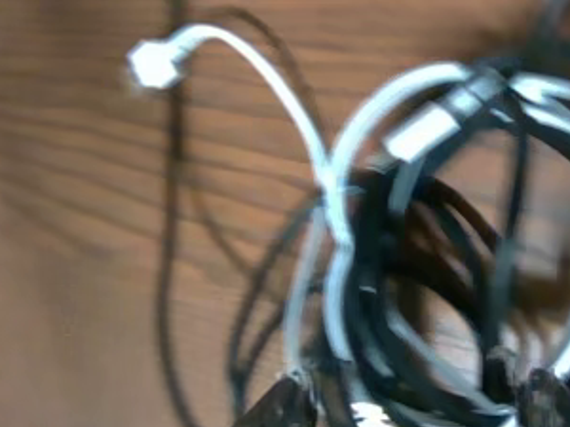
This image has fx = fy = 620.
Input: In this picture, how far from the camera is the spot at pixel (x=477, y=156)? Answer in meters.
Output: Close to 0.176 m.
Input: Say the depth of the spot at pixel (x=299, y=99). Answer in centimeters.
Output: It's roughly 21.6 cm from the lens.
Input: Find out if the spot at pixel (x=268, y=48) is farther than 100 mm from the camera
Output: Yes
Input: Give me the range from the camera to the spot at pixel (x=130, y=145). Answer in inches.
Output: Somewhere near 11.0 in.
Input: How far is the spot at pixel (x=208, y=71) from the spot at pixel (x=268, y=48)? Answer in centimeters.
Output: approx 3.1 cm
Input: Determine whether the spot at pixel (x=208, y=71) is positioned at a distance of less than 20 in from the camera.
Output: Yes
